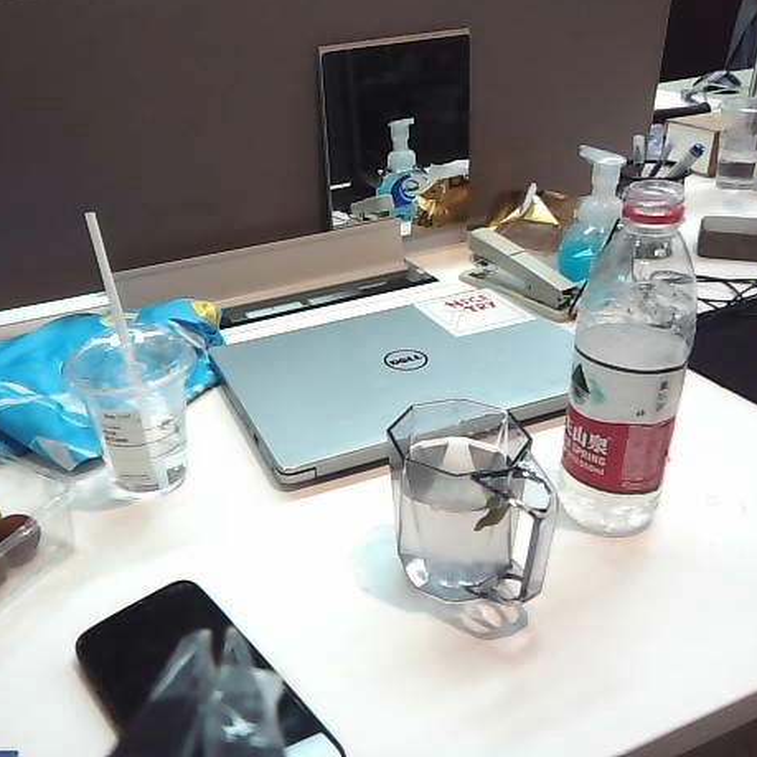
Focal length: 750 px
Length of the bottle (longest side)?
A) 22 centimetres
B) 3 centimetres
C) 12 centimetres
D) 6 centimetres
A
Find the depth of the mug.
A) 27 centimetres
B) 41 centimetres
B
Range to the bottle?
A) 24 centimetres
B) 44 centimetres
B
